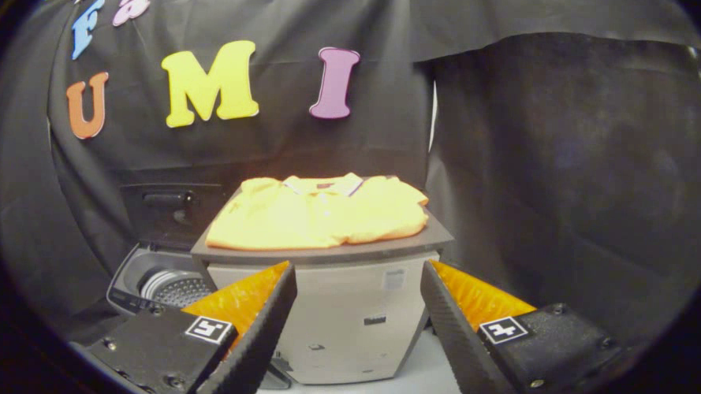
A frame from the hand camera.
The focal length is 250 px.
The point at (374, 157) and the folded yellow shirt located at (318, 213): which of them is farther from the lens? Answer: point at (374, 157)
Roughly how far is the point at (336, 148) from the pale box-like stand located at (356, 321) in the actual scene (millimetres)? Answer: 685
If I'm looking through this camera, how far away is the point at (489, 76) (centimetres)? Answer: 50.6
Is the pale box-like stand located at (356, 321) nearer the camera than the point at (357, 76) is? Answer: Yes
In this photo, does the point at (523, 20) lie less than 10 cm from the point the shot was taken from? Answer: No
